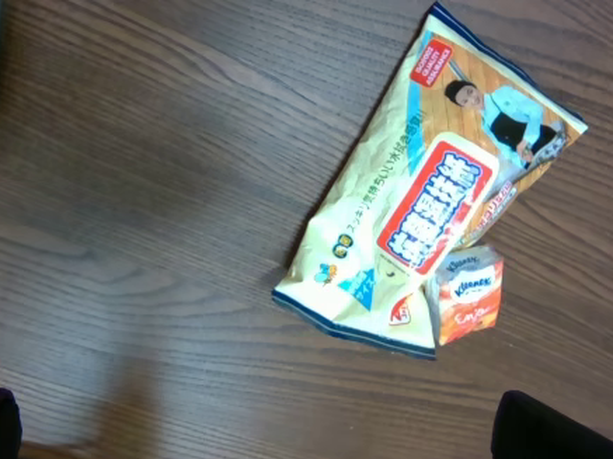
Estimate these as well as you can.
The lateral offset of the foil snack pouch seen at [467, 134] from the gripper fingertips is 15 centimeters right.
To reach the small packet seen at [465, 282], the hand has to go right.
